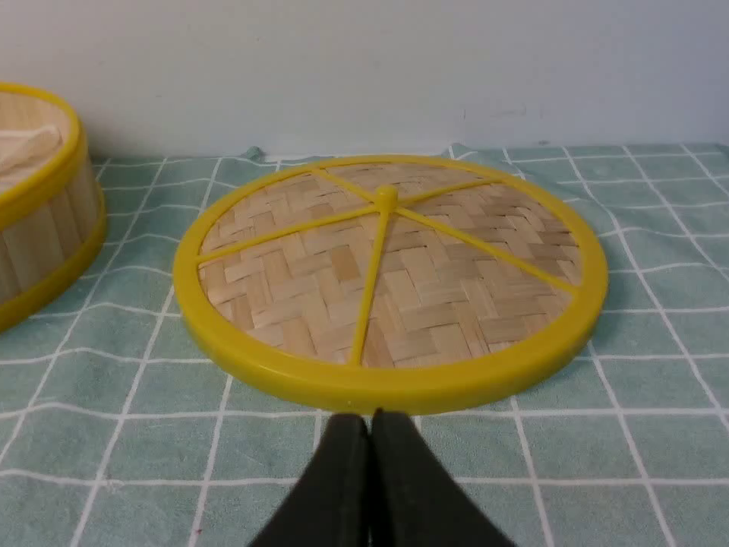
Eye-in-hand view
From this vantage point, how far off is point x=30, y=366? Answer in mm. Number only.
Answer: 360
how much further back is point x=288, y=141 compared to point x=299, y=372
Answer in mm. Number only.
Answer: 242
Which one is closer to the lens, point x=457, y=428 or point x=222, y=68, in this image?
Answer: point x=457, y=428
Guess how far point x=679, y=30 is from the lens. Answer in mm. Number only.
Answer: 523
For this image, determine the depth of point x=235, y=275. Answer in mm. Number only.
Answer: 392
